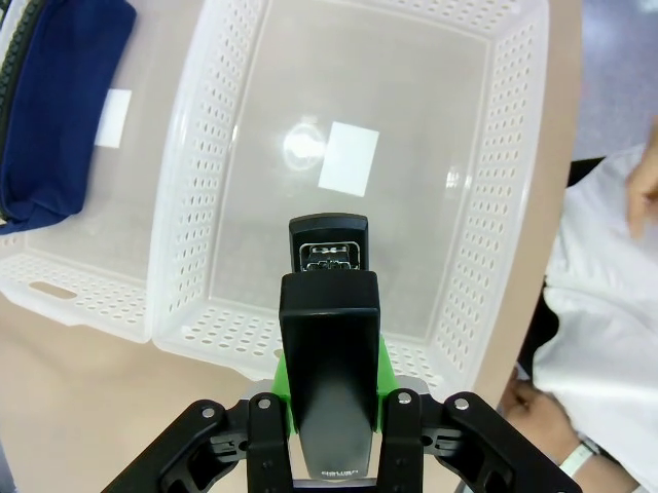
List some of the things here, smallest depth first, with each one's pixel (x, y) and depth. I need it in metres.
blue pencil case: [62, 61], 0.207 m
white plastic basket: [452, 90], 0.261 m
white paper piece: [109, 134], 0.269 m
white paper piece: [350, 151], 0.271 m
white plastic basket: [90, 268], 0.287 m
white wristband: [572, 465], 0.298 m

